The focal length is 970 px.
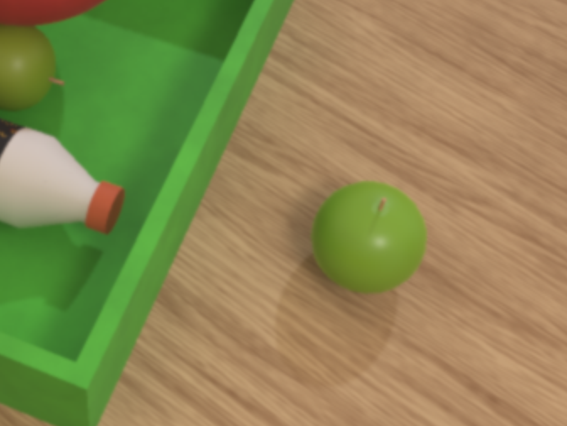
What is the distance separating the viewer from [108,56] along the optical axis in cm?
68.1

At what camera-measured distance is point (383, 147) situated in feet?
2.211

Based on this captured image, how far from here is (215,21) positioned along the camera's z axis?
71.3 cm

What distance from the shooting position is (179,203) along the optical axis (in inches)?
21.63

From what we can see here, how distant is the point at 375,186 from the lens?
583mm

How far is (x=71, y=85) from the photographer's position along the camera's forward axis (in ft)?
2.174

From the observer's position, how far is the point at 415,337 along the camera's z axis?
1.965 ft

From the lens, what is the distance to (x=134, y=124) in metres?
0.652
